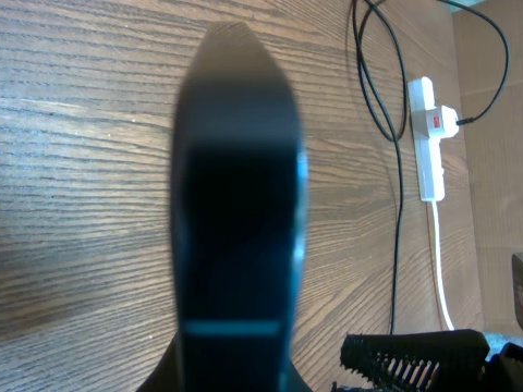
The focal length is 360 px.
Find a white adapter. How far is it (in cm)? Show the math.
Pixel: (434, 120)
Endpoints: (430, 81), (442, 198)
Size in the image = √((442 - 430)² + (198 - 81)²) = 118 px
True size ≈ 19.9 cm
Distance from the camera = focal length · true size / size in the image = 360 · 19.9 / 118 = 60.7 cm
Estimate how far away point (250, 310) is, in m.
0.053
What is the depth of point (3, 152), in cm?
16.4
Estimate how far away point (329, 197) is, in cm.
37.6
